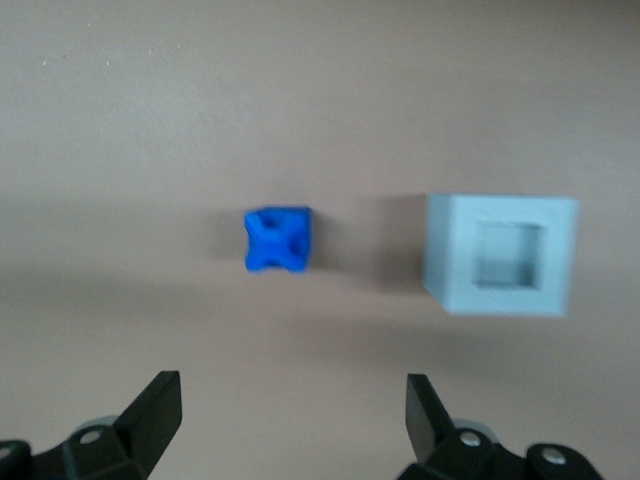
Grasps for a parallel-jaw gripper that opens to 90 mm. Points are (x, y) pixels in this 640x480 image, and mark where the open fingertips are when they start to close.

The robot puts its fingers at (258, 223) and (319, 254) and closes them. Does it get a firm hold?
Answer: No

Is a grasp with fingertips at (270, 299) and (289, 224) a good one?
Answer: No

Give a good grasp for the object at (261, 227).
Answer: [[238, 238], [322, 239]]

